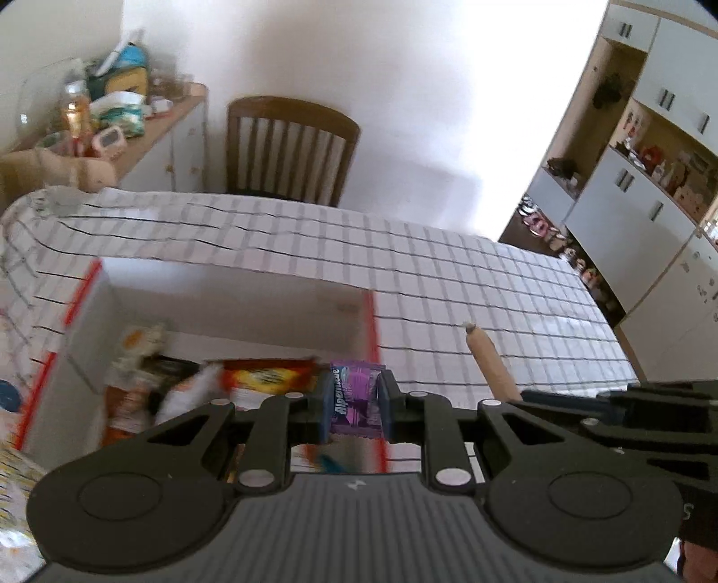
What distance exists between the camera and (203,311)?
0.31m

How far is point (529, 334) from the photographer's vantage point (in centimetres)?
47.2

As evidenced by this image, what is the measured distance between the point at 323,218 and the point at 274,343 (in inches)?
10.24

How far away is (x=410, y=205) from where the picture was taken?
4.157 ft

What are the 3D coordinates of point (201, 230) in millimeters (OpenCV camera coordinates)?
(-226, -101, 451)

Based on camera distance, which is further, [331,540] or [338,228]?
[338,228]

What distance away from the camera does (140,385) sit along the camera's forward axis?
0.24m

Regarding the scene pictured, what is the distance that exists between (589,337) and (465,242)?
0.30 meters

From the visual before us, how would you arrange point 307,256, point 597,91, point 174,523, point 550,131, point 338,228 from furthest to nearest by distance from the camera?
point 597,91 → point 550,131 → point 338,228 → point 307,256 → point 174,523

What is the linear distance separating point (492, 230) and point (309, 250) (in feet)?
3.80

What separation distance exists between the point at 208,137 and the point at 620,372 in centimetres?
130.8

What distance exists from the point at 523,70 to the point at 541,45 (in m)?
0.13

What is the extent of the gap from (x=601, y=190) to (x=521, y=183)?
1304 millimetres

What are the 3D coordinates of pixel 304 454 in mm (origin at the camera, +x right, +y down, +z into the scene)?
(-37, 111, 221)

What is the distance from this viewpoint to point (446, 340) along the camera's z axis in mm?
425

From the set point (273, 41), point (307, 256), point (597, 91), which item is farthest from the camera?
point (597, 91)

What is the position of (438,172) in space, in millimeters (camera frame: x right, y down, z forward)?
(310, -469, 1164)

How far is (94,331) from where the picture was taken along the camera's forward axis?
9.79 inches

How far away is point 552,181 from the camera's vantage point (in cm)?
235.9

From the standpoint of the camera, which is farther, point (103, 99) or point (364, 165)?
point (364, 165)

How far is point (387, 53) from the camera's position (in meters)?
0.83

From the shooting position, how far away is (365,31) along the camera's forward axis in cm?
76.9

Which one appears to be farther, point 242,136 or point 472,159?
point 472,159
